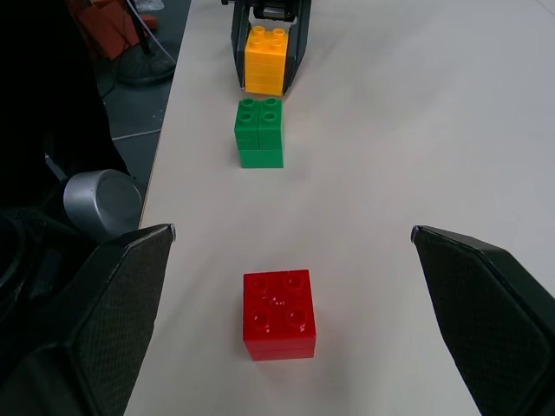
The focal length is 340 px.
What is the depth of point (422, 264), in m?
0.098
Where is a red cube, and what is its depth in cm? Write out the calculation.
Pixel: (278, 311)
Edge pixels: (275, 272), (280, 358)
Apparent span = √((280 - 275)² + (358 - 272)²) = 86 px
Real span ≈ 4.0 cm
Depth = focal length × real span / apparent span = 340 × 4.0 / 86 = 15.8 cm
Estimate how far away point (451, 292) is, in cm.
8.1
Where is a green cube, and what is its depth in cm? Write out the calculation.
Pixel: (249, 107)
Edge pixels: (247, 98), (247, 149)
Apparent span = 149 - 98 = 51 px
Real span ≈ 3.5 cm
Depth = focal length × real span / apparent span = 340 × 3.5 / 51 = 23.3 cm
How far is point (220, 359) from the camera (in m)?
0.168
